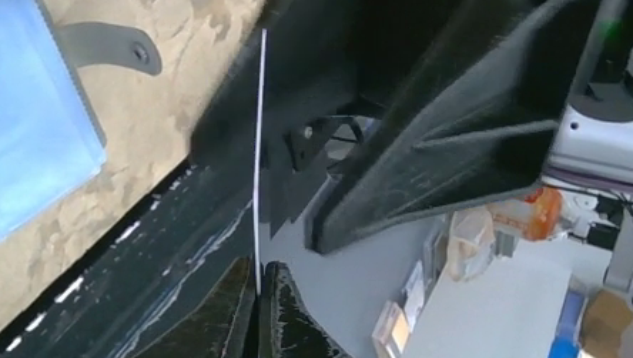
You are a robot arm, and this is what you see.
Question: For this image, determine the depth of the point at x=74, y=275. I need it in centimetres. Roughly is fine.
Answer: 31 cm, roughly.

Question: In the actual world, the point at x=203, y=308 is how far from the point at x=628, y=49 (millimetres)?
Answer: Estimated: 231 mm.

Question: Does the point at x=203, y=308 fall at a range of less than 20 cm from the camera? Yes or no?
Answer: yes

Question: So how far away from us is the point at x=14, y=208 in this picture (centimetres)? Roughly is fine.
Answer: Roughly 26 cm.

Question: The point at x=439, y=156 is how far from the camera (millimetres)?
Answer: I'd say 170 mm.

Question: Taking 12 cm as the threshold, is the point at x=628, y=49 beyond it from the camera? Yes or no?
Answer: yes

